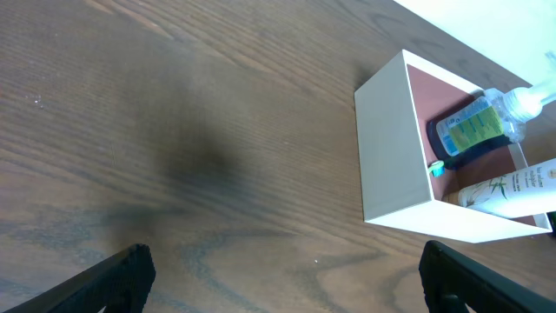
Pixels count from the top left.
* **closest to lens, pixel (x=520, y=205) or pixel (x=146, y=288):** Pixel (x=146, y=288)
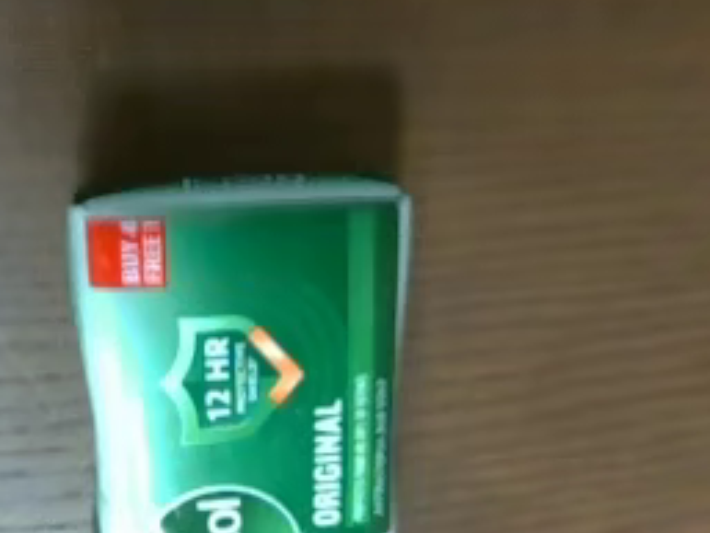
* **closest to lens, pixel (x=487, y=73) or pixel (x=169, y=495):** Pixel (x=169, y=495)
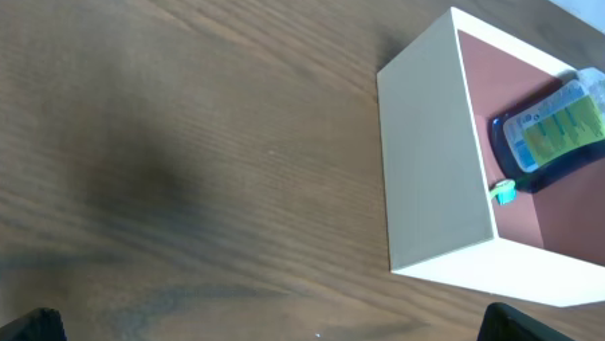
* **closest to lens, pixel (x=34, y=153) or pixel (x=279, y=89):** Pixel (x=34, y=153)
